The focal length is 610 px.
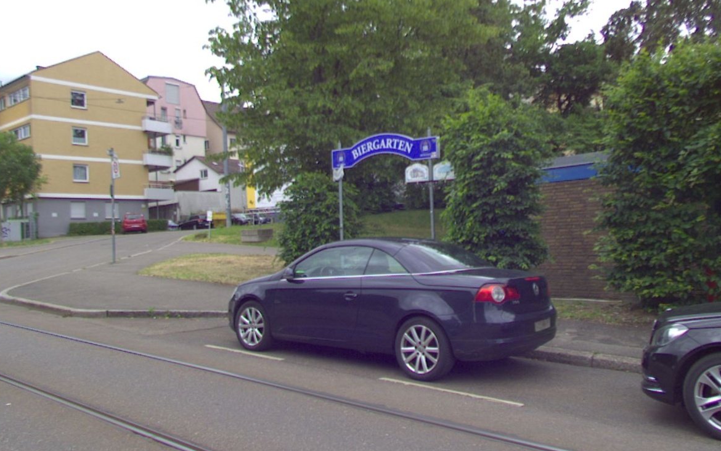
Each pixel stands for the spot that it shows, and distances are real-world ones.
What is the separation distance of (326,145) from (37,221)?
38.0 m

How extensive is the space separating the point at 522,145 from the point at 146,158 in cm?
4572

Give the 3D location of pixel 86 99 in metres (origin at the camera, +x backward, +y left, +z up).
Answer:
(-47.56, 21.12, 9.50)

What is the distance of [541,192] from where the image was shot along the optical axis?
32.8 feet

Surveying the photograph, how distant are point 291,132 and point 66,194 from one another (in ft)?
124

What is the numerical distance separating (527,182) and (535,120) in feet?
3.30

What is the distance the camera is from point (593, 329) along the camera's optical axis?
328 inches

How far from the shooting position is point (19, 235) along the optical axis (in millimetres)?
39170

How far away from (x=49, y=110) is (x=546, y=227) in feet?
146

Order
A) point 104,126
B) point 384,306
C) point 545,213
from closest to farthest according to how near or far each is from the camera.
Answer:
point 384,306, point 545,213, point 104,126

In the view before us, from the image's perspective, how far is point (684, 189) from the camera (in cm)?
818

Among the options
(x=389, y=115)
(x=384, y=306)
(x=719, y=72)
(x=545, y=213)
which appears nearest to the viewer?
(x=384, y=306)

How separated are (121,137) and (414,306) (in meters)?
48.3

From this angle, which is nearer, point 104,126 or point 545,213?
point 545,213

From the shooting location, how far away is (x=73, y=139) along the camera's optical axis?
4996 cm

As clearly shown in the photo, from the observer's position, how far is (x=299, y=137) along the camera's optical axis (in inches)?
565

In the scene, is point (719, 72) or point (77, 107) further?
point (77, 107)

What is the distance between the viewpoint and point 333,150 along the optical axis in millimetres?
14511

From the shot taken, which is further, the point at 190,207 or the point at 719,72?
the point at 190,207

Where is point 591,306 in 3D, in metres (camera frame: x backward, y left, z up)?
(-9.25, -3.49, -1.19)

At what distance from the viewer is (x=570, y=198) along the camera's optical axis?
11944mm

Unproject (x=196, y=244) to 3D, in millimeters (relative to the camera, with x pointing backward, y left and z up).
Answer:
(-32080, 8522, -936)

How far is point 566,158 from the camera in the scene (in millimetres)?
12036
